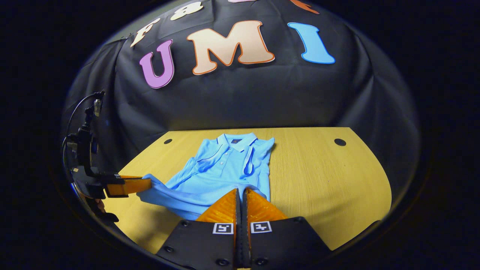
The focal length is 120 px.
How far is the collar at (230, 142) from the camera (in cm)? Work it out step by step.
Actual size ≈ 13.9 cm
Edges: (218, 143), (253, 142)
Size in the image = √((253 − 218)² + (143 − 142)²) = 35 px
Distance from the camera = focal length × actual size ÷ size in the image = 120 × 13.9 ÷ 35 = 47.7 cm
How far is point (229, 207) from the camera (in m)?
0.095
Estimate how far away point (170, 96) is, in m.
0.516
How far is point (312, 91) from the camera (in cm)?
40.5
